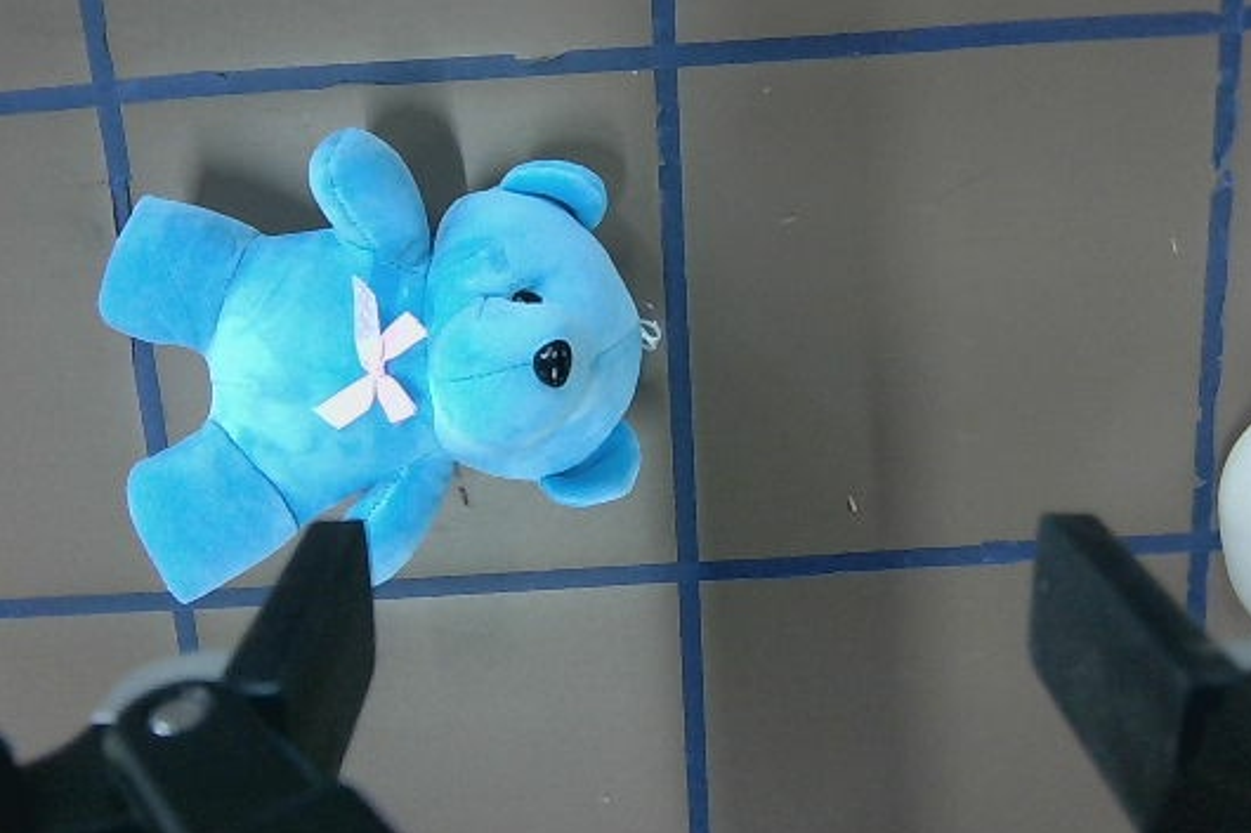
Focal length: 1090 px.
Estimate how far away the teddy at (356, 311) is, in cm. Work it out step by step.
Actual span ~ 15.4 cm
Edges: (313, 154), (420, 538)
Apparent span = sqrt((420 - 313)**2 + (538 - 154)**2) = 399 px
Depth = focal length * actual span / apparent span = 1090 * 15.4 / 399 = 42.1 cm
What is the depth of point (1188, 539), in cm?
49.3
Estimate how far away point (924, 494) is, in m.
0.49
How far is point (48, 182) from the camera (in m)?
0.47
